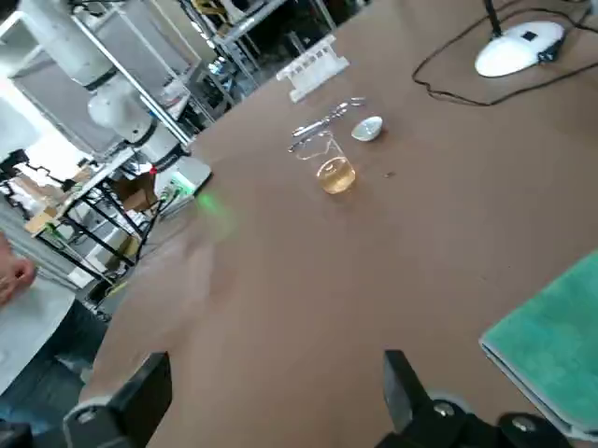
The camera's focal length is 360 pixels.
Input: fingertips to the green cloth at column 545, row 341, forward component along the gripper's pointing direction only?
Output: Approx. 16 centimetres
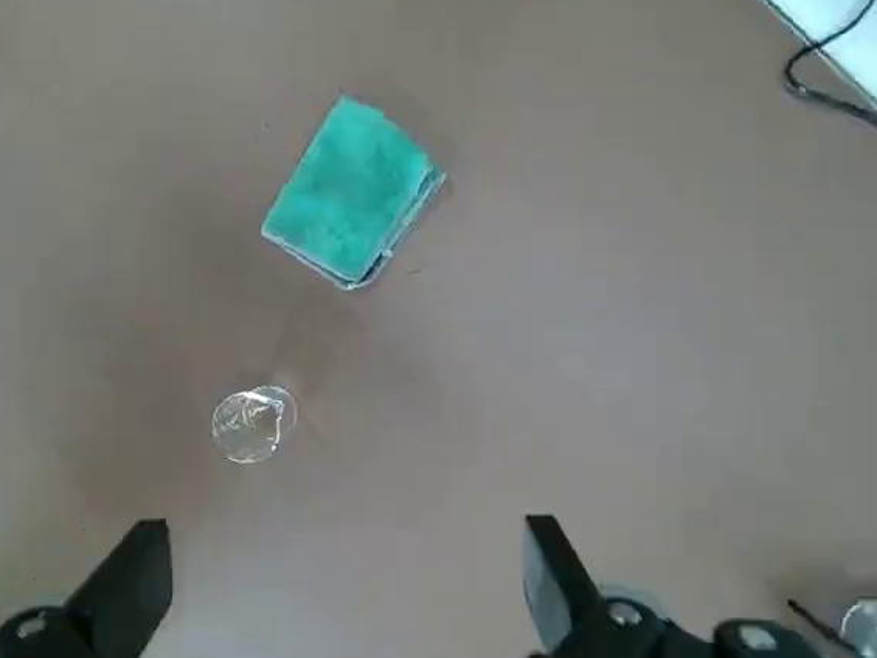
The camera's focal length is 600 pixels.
Input: fingertips to the green cloth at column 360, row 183, forward component along the gripper's pointing direction only?
Output: Approx. 40 centimetres
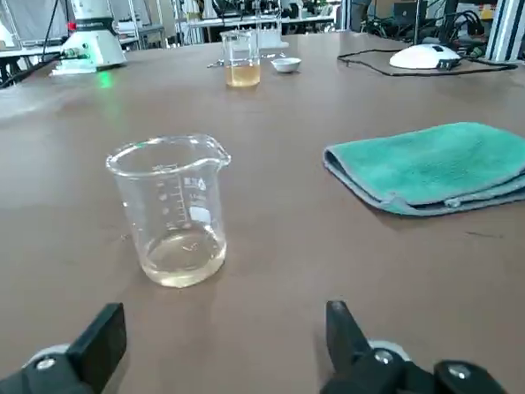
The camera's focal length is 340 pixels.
Input: fingertips to the green cloth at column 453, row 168, forward component along the gripper's pointing direction only?
Output: Approx. 12 centimetres
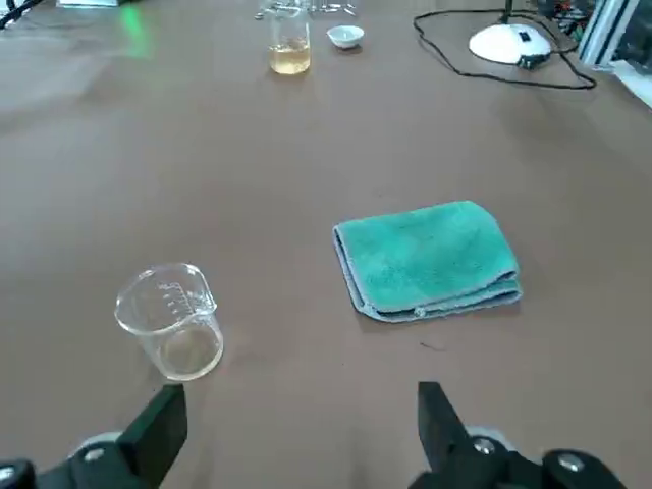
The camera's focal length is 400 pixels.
Input: fingertips to the green cloth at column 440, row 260, forward component along the gripper's pointing direction only?
Output: Approx. 20 centimetres
